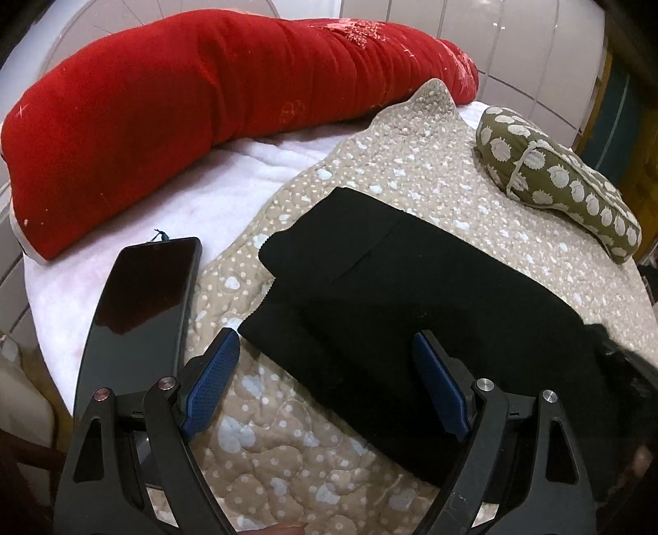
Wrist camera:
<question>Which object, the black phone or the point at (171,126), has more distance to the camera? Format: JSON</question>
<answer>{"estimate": "point at (171,126)"}</answer>
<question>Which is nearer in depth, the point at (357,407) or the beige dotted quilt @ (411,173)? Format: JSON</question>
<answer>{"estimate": "point at (357,407)"}</answer>
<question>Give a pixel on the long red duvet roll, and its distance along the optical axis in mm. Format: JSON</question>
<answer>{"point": [206, 95], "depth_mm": 163}</answer>
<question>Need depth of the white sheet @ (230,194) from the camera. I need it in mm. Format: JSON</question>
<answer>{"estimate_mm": 212}</answer>
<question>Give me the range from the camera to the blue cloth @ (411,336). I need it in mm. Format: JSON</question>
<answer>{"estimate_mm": null}</answer>
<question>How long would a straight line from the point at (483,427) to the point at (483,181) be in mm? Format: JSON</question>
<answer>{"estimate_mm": 349}</answer>
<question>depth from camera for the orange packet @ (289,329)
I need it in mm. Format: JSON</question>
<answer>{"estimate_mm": null}</answer>
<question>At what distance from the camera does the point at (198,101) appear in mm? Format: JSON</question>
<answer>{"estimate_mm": 162}</answer>
